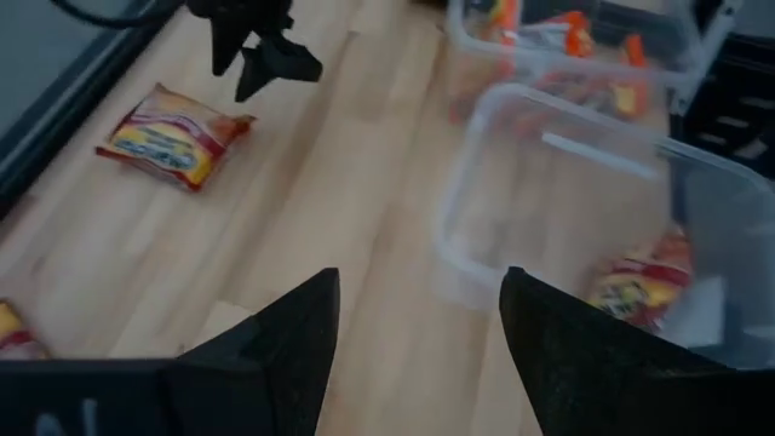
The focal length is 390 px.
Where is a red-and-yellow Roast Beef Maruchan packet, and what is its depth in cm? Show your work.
Pixel: (173, 137)
Opposite edges: (158, 176), (189, 99)
Apparent span = √((189 − 158)² + (176 − 99)²) = 83 px
Physical span ≈ 9.9 cm
Distance = focal length × physical span / apparent span = 390 × 9.9 / 83 = 46.5 cm
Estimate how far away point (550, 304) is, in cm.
8.1
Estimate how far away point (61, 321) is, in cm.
37.2
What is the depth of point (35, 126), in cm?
44.7
